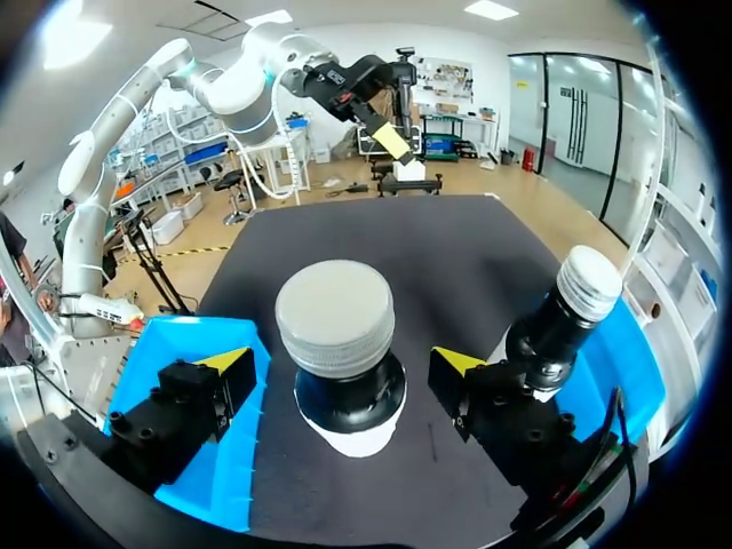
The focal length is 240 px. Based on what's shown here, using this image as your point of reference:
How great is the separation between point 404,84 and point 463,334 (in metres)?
2.317

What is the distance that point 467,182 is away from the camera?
2661mm

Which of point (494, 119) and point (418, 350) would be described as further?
point (494, 119)

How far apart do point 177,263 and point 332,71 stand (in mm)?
2211

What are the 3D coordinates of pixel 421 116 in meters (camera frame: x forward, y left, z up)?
(3.066, -1.049, 2.322)

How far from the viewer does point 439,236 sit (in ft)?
1.481

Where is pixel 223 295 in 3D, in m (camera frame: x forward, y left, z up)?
(0.362, 0.215, -0.046)

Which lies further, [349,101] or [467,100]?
[467,100]

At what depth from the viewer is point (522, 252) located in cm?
39.5

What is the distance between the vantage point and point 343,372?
0.074 m

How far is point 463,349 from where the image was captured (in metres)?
0.263

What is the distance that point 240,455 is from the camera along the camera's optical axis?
0.486ft

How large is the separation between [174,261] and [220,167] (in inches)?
51.66

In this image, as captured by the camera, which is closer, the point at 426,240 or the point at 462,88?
the point at 426,240

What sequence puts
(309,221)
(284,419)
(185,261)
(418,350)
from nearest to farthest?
(284,419) < (418,350) < (309,221) < (185,261)

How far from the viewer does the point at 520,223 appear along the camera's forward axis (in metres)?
0.476

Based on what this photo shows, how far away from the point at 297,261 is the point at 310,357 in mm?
360

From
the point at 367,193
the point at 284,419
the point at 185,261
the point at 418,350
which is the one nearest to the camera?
the point at 284,419

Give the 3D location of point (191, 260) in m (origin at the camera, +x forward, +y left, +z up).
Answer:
(1.794, 1.419, 0.068)

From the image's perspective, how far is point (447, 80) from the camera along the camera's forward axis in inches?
118.66

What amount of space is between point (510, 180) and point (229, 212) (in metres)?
3.703

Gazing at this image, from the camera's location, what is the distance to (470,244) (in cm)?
42.6

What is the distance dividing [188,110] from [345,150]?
116.77 inches
